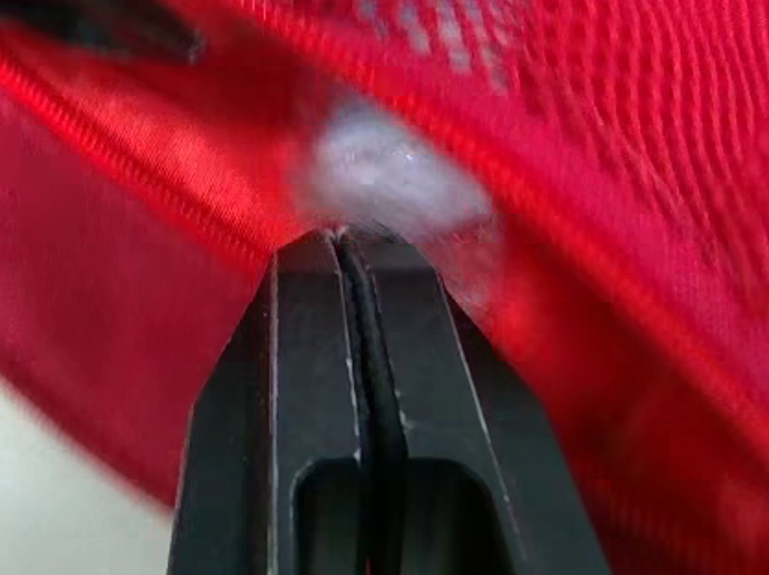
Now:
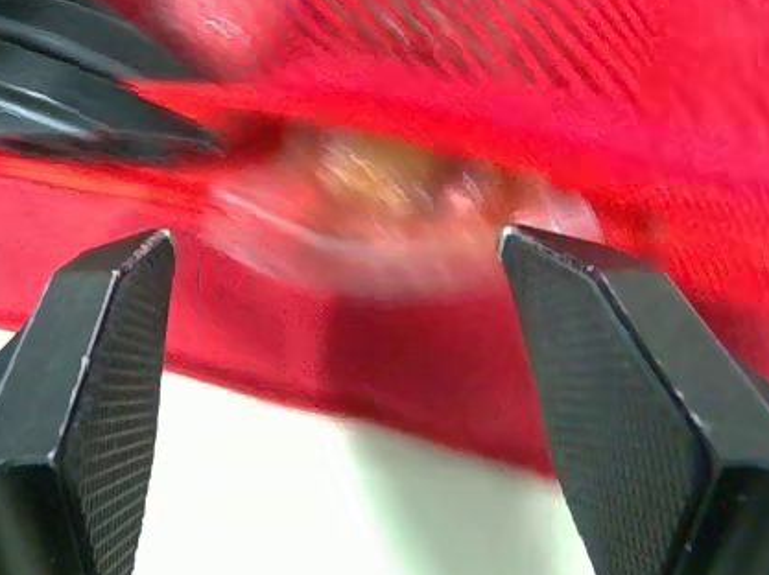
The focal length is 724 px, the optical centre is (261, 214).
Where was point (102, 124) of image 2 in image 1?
moved
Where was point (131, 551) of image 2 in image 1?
on the gripper
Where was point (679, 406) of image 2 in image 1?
on the gripper
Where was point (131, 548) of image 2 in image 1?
on the gripper
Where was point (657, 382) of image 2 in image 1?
on the gripper
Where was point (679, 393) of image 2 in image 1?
on the gripper
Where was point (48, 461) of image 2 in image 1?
on the gripper
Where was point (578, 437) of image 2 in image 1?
on the gripper
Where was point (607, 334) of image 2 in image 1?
on the gripper
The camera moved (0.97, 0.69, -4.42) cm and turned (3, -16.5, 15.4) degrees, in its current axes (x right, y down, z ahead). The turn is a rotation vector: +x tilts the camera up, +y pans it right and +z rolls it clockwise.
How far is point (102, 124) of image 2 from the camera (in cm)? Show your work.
Same point in image 1: it moved, so can't triangulate
Depth by eye ≈ 12.3 cm
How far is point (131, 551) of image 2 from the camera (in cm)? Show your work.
Same point in image 1: it moves with the camera, so can't triangulate
Depth by eye ≈ 7.5 cm
